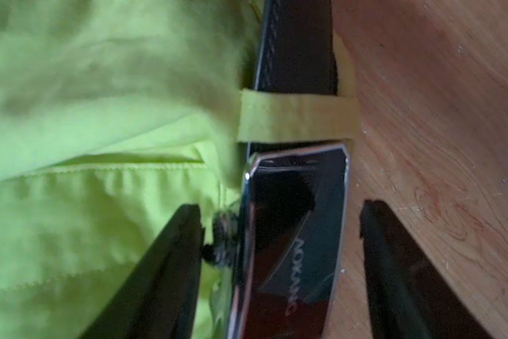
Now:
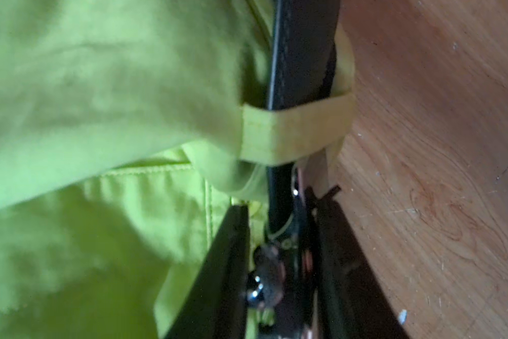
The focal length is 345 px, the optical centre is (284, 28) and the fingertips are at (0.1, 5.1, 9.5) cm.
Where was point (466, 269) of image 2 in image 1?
[471, 270]
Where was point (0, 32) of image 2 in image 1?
[40, 30]
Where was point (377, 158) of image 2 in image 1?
[382, 155]
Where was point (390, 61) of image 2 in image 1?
[396, 62]
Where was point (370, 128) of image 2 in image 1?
[375, 126]
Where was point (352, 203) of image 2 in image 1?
[357, 198]
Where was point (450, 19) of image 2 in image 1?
[455, 23]
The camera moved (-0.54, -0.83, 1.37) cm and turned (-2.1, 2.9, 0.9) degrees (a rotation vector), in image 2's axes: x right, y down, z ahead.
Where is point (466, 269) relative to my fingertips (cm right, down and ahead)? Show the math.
Same point in image 1: (471, 270)
Lens distortion: small
Without the rotation = (471, 270) rotated by (2.1, -2.9, -0.9) degrees = (448, 243)
Shift in y = 243 - 269 = -26 px
Pixels from centre = 243 - 28 = 215 px
Depth = (focal length × move down - pixels from centre × move ahead) / shift = (345 × (-0.83) - 215 × 1.37) / (-26) = (-286.35 - 294.55) / (-26) = -580.9 / (-26) = 22.3 cm
Right of the camera ≈ 11.8 cm
Down from the camera ≈ 14.6 cm
From the fingertips = (right, down, depth) - fingertips = (11.8, 14.6, 22.3) - (0.1, 5.1, 9.5) = (11.7, 9.5, 12.8) cm
Between the fingers? no
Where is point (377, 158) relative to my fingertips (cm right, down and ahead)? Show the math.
Same point in image 1: (382, 155)
Lens distortion: small
Without the rotation = (382, 155) rotated by (2.1, -2.9, -0.9) degrees = (364, 138)
Shift in y = 138 - 158 = -20 px
Pixels from centre = 138 - 28 = 110 px
Depth = (focal length × move down - pixels from centre × move ahead) / shift = (345 × (-0.83) - 110 × 1.37) / (-20) = (-286.35 - 150.7) / (-20) = -437.05 / (-20) = 21.9 cm
Right of the camera ≈ 5.9 cm
Down from the camera ≈ 7.7 cm
From the fingertips = (right, down, depth) - fingertips = (5.9, 7.7, 21.9) - (0.1, 5.1, 9.5) = (5.8, 2.6, 12.4) cm
Between the fingers? no
